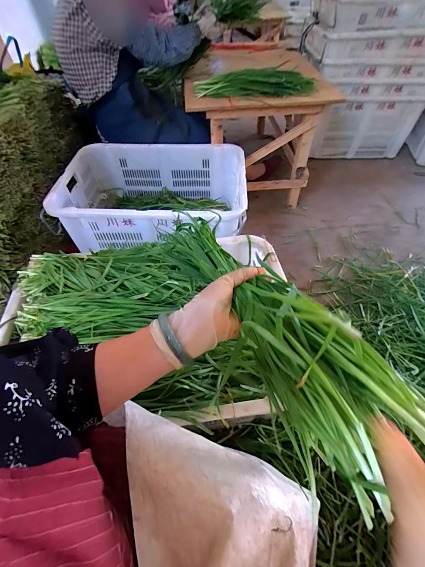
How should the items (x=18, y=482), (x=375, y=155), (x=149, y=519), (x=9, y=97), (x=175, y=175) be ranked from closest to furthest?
(x=18, y=482), (x=149, y=519), (x=9, y=97), (x=175, y=175), (x=375, y=155)

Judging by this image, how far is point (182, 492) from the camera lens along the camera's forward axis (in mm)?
318

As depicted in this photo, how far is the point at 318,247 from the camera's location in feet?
4.239

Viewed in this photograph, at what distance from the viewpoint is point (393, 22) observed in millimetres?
1346

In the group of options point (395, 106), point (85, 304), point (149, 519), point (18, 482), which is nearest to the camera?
point (18, 482)

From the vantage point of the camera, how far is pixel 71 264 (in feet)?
2.034

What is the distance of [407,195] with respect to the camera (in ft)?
5.176

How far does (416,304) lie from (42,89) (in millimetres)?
1638

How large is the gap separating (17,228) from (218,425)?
2.929 ft

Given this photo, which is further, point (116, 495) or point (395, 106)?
point (395, 106)

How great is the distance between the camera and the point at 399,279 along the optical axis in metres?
1.161

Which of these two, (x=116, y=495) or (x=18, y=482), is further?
(x=116, y=495)

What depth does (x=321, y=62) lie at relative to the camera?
1445 mm

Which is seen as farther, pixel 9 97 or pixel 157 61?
pixel 157 61

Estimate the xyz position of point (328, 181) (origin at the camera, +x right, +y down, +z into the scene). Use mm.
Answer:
(717, -632, 1693)

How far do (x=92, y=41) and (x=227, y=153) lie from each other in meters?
0.657

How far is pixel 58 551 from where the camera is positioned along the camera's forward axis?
17.6 centimetres

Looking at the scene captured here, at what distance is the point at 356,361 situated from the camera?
0.280 m

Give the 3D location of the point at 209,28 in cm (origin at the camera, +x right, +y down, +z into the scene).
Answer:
(-1.3, -113.3, 121.7)

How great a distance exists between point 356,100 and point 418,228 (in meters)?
0.832

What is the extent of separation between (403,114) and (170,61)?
139.3cm

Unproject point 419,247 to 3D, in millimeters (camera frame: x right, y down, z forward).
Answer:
(985, -171, 1304)

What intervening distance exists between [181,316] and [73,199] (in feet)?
3.283
